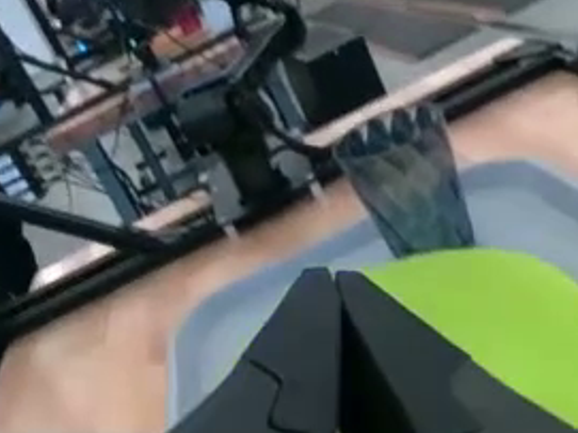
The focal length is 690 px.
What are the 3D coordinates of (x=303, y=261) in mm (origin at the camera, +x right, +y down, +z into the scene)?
(14, 42, 647)

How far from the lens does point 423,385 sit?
7.1cm

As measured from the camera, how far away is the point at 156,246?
0.808 metres

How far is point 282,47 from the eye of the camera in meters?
0.930

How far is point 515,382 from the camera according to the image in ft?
1.321

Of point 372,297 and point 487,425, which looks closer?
point 487,425

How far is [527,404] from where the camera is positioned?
0.068 meters

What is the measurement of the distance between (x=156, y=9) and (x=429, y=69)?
3.493 meters

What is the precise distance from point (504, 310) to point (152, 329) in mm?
363

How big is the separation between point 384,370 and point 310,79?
2713 mm

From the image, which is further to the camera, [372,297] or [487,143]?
[487,143]

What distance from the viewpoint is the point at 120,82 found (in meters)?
2.080

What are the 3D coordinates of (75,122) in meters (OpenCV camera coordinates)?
(-0.641, -0.282, 2.034)

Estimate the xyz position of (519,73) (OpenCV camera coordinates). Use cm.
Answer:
(26.7, -16.6, 80.2)

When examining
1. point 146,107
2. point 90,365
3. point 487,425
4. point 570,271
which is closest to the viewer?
point 487,425

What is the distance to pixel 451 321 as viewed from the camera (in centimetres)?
47.8

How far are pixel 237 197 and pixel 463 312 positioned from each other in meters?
0.398

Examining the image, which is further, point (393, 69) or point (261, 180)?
point (393, 69)

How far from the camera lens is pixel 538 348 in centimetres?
41.4

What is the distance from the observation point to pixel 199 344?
0.613 m

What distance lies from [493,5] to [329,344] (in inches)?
186.89

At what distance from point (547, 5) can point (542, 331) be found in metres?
4.072

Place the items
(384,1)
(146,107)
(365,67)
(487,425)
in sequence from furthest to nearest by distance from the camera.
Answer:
(384,1) → (365,67) → (146,107) → (487,425)
